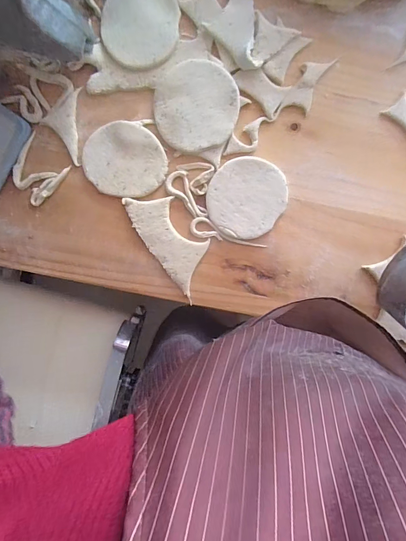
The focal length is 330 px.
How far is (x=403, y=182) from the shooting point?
457mm

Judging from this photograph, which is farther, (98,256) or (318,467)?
(98,256)

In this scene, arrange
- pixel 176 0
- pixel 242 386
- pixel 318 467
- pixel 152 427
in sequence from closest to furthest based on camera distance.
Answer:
pixel 318 467, pixel 152 427, pixel 242 386, pixel 176 0

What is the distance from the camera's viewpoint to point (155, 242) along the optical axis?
1.556 feet

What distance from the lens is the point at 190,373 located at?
9.52 inches

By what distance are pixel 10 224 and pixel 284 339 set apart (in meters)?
0.42

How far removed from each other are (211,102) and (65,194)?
23.8 centimetres

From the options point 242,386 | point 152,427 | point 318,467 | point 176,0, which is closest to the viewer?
point 318,467

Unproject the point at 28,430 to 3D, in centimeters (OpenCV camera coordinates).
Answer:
(-31.6, 29.1, 60.1)

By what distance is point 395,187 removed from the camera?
459mm

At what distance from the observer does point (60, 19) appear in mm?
387

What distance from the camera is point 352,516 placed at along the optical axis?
14.8 cm

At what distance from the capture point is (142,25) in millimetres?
441

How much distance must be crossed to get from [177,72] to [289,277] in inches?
12.31

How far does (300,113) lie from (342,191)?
4.74 inches

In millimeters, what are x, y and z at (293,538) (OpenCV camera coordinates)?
(40, 119, 144)

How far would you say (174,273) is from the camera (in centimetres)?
47.8

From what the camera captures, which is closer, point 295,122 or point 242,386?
point 242,386

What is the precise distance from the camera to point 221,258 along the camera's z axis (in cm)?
48.0

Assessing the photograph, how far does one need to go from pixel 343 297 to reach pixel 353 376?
0.24m

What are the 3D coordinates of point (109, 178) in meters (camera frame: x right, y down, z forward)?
(-0.130, -0.127, 0.466)

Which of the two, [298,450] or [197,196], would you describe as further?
[197,196]

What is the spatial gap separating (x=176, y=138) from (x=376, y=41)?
0.947 feet
